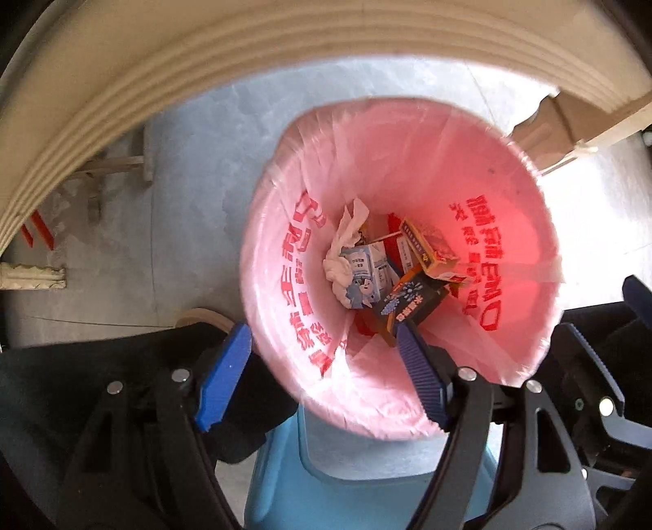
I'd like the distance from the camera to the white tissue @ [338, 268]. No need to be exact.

12 in.

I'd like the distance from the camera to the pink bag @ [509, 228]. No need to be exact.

8 in.

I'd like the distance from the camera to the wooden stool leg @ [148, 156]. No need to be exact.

18 in.

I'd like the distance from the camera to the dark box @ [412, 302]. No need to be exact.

11 in.

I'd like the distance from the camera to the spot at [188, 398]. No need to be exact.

3 in.

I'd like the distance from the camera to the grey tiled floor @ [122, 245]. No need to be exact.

18 in.

